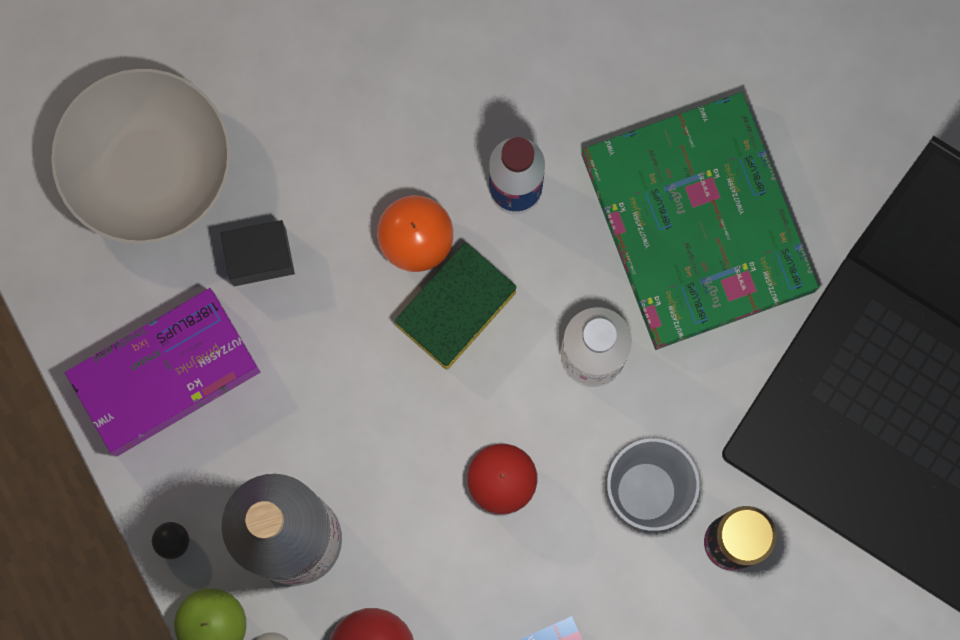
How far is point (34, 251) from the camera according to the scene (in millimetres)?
2176

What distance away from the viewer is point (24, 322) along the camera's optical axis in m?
2.17

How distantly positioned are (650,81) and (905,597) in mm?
557

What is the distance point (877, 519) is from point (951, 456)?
0.307ft

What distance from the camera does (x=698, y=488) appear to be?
80.42 inches

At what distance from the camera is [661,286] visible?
213.8 cm

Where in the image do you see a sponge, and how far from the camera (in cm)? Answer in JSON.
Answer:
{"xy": [456, 306], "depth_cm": 213.1}

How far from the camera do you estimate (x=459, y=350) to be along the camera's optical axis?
2125 millimetres

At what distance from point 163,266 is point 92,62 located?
217mm

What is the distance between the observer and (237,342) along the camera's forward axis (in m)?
2.12

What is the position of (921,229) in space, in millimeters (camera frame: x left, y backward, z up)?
(-409, -2070, 84)

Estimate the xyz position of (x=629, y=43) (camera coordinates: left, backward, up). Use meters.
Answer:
(-0.147, -2.205, 0.273)

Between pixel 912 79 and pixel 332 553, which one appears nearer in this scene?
pixel 332 553

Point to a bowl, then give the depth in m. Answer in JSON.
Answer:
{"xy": [140, 156], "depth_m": 2.185}

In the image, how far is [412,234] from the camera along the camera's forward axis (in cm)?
210.8

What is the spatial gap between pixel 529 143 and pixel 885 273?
381 mm

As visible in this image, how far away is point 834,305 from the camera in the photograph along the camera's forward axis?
2153 millimetres
